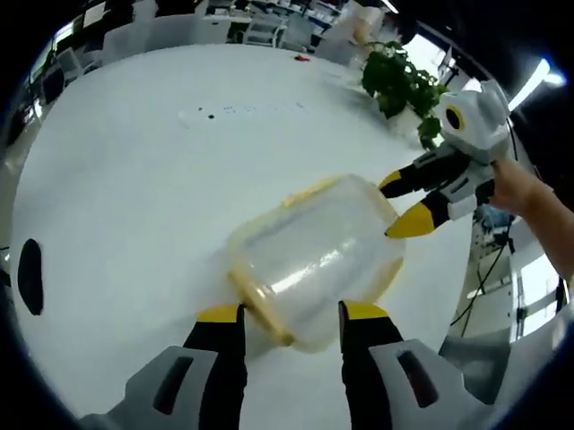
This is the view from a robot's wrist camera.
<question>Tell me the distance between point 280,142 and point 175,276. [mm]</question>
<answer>247</answer>
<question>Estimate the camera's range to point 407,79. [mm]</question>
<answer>366</answer>
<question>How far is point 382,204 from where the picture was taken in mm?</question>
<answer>211</answer>
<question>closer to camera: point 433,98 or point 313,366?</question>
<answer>point 313,366</answer>
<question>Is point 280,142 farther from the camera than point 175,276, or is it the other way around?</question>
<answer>point 280,142</answer>
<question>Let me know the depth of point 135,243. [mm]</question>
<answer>151</answer>
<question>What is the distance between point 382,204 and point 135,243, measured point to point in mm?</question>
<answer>285</answer>
